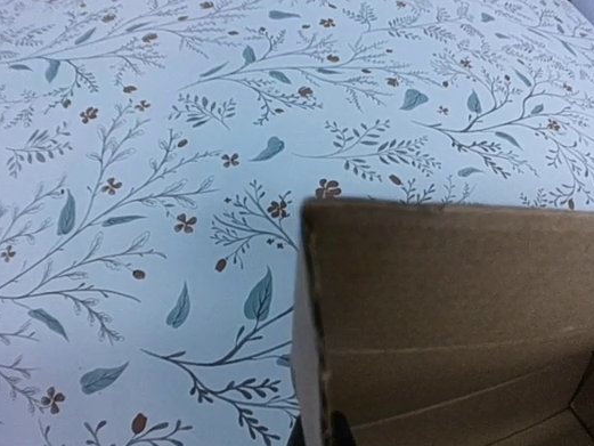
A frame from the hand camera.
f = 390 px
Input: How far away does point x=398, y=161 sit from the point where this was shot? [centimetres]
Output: Approximately 26.8 cm.
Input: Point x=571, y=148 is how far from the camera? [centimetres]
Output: Approximately 29.8 cm.
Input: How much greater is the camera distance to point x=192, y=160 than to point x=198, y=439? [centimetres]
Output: Approximately 8.3 cm.
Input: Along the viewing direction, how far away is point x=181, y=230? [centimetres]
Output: Approximately 23.0 cm.
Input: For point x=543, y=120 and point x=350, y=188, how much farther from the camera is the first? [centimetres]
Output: Approximately 5.8 cm.
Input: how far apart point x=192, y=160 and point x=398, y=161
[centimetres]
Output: Approximately 14.4 cm.
